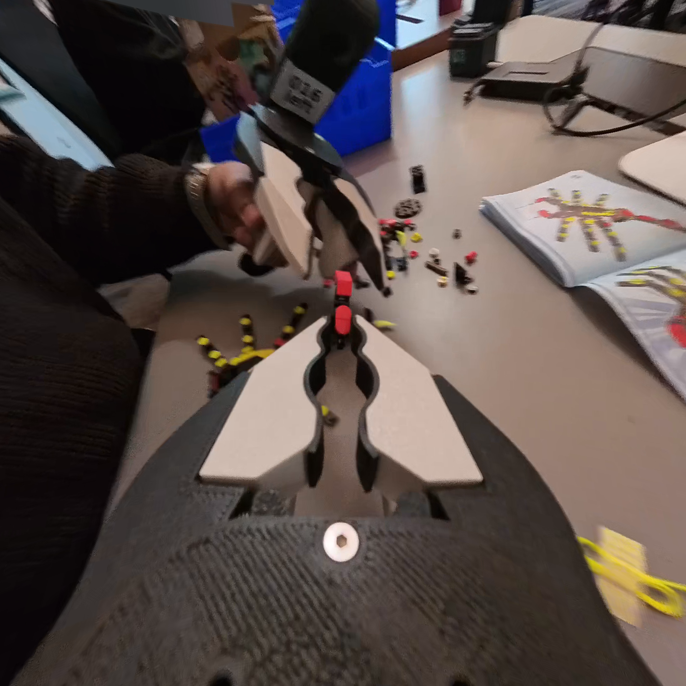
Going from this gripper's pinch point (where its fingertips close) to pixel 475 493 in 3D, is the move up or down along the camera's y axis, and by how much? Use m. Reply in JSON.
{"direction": "down", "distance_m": 0.047}

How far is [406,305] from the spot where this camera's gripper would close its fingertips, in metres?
0.12

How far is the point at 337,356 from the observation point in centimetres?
25.0

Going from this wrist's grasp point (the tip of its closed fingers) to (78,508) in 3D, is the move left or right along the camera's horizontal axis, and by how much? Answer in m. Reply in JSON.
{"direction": "left", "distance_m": 0.194}

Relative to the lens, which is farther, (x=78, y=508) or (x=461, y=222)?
(x=461, y=222)

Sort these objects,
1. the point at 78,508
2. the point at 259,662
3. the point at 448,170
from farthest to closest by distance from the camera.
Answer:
the point at 448,170, the point at 78,508, the point at 259,662

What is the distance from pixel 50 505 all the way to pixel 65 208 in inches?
10.99

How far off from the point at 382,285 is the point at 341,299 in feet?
0.14

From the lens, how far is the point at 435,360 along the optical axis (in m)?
0.22

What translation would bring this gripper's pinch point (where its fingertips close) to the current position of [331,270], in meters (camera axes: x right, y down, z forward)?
(-0.009, -0.043, 0.075)

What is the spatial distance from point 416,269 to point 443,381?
21.2cm

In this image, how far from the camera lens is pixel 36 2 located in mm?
929

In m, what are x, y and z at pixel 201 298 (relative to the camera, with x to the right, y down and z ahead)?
(-0.173, -0.054, 0.352)

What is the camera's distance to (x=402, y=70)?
62.6cm

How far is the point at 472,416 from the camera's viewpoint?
0.260 ft

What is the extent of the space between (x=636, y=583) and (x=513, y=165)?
1.241ft

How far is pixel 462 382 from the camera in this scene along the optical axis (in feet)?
0.68

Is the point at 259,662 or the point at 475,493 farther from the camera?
the point at 475,493

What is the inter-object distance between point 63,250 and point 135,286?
1896 millimetres

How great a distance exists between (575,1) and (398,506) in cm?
417.3

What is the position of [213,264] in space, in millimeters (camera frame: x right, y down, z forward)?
(-176, -106, 391)

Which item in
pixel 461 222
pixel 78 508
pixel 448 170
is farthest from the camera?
pixel 448 170

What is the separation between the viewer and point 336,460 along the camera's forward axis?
0.20m

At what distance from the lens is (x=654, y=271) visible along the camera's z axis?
0.20 meters

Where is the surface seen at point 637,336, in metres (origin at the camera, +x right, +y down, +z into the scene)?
(0.185, -0.004, 0.181)

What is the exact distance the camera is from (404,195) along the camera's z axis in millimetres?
359

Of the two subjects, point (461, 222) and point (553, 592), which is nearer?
point (553, 592)
